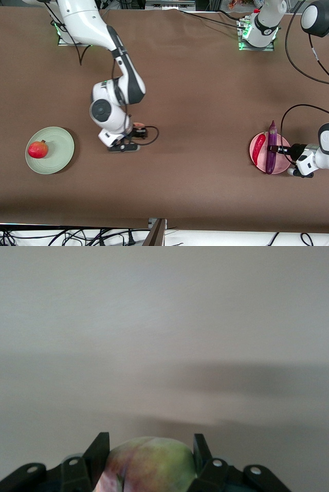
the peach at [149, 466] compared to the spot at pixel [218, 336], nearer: The peach at [149, 466]
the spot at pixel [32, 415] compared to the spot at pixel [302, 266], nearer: The spot at pixel [302, 266]
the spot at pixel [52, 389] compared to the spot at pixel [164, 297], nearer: The spot at pixel [164, 297]
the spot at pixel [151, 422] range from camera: 0.229 metres
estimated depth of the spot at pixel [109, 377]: 0.229 metres
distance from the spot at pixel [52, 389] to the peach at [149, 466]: 0.175 metres
